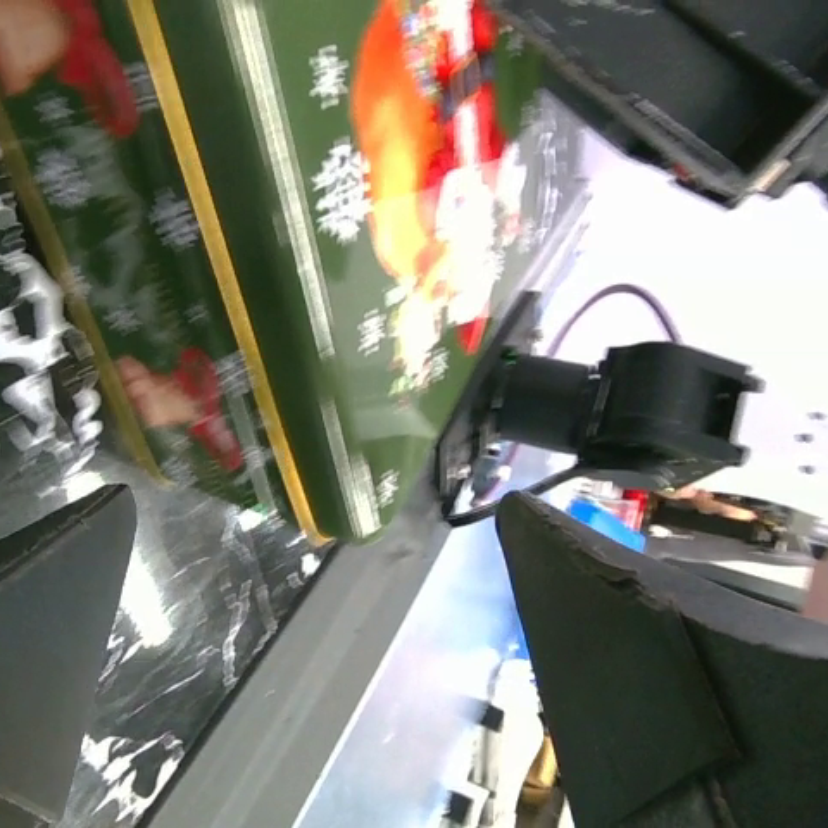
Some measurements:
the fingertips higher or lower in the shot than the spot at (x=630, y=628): higher
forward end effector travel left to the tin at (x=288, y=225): 1.5 centimeters
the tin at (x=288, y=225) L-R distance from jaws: left 0.4 centimeters
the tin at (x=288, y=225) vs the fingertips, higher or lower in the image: higher
